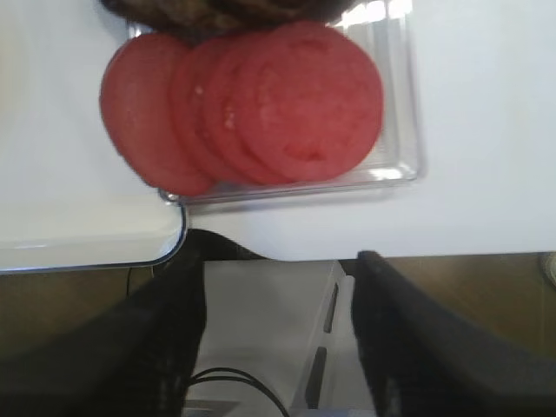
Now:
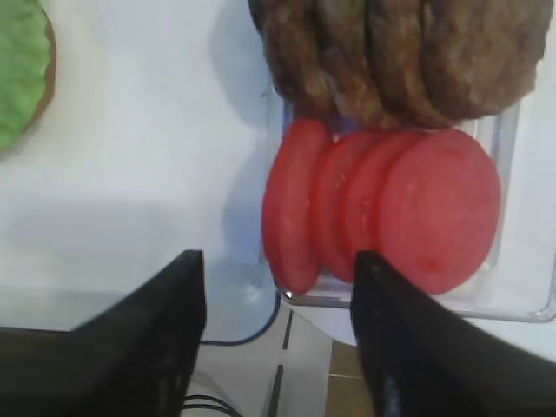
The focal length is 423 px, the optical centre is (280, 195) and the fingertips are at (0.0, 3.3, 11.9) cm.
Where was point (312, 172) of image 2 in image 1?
[169, 81]
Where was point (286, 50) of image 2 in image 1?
out of view
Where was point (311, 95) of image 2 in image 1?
[132, 5]
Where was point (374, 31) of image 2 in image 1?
out of view
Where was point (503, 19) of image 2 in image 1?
out of view
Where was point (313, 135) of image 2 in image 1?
[160, 46]
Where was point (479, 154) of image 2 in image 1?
[340, 41]
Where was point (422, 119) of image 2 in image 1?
[253, 10]
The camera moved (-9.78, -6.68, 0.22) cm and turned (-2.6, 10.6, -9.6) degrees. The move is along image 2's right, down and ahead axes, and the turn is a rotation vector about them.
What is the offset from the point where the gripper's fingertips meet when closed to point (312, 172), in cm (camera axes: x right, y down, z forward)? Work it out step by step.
Same point in image 1: (169, 81)
Lens distortion: small
With the camera's turn undone = (169, 81) rotated by (2.6, -10.6, 9.6) degrees = (103, 27)
Disparity in x = 103 - 312 = -209 px
Pixels from centre = 103 - 280 = -177 px
Depth = (focal length × move right - pixels from centre × move ahead) / disparity = (423 × (-9.78) - (-177) × 0.22) / (-209) = (-4136.94 - (-38.94)) / (-209) = -4098 / (-209) = 19.6 cm
Right of the camera = (x - centre x) × depth / focal length = (312 - 280) × 19.6 / 423 = 1.5 cm
Down from the camera = (y - centre y) × depth / focal length = (172 - 195) × 19.6 / 423 = -1.1 cm
Offset = (right, down, depth) - fingertips = (1.5, -1.1, 19.6) - (0.0, 3.3, 11.9) = (1.5, -4.4, 7.7) cm
Between the fingers? no
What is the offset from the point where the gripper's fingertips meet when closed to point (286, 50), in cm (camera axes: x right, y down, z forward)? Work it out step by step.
Same point in image 1: out of view, so can't triangulate
Depth ≈ 16.3 cm
Right of the camera = (x - centre x) × depth / focal length = (286 - 280) × 16.3 / 423 = 0.2 cm
Down from the camera = (y - centre y) × depth / focal length = (50 - 195) × 16.3 / 423 = -5.6 cm
Offset = (right, down, depth) - fingertips = (0.2, -5.6, 16.3) - (0.0, 3.3, 11.9) = (0.2, -8.9, 4.4) cm
Between the fingers? no
